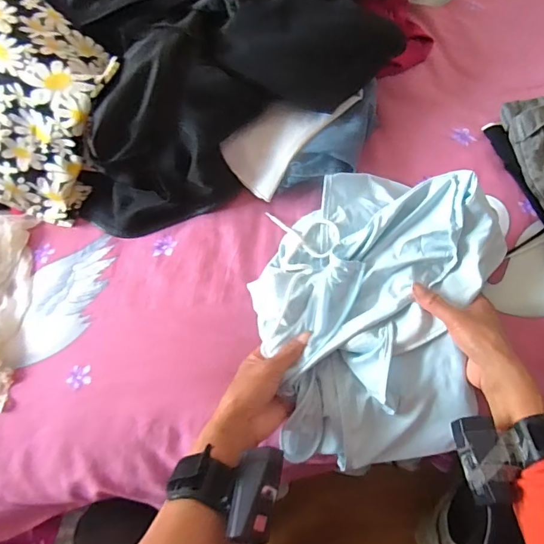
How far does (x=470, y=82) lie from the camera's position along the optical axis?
2.031 feet

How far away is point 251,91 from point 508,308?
406 mm

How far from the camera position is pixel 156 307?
554 mm

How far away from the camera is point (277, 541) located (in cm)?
88.9

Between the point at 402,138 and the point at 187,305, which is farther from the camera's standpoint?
the point at 402,138

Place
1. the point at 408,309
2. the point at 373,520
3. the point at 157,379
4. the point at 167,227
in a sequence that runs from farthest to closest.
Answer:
the point at 373,520 > the point at 167,227 > the point at 157,379 > the point at 408,309

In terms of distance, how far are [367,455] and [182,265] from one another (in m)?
0.309

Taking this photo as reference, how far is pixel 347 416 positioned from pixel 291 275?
0.165m

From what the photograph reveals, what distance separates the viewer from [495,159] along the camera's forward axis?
54.3cm

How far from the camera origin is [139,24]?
626mm

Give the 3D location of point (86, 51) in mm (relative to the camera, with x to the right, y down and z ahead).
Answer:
(-217, -271, 609)

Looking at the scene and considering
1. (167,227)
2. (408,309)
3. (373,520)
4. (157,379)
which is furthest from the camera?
(373,520)

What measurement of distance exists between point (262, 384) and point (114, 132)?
1.125 feet

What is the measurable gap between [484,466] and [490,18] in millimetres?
704

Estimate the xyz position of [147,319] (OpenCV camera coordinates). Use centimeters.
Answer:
(-13.4, 5.5, 55.1)

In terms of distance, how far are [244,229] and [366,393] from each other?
253mm

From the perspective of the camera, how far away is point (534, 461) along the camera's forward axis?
323mm

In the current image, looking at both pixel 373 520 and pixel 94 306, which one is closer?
pixel 94 306

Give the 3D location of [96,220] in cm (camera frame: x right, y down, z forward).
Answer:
(-21.3, -6.5, 62.7)

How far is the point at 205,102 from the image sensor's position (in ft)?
1.791

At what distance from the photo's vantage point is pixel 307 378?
0.474m

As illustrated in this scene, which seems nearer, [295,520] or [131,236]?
[131,236]

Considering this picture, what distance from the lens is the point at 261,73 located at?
569 millimetres
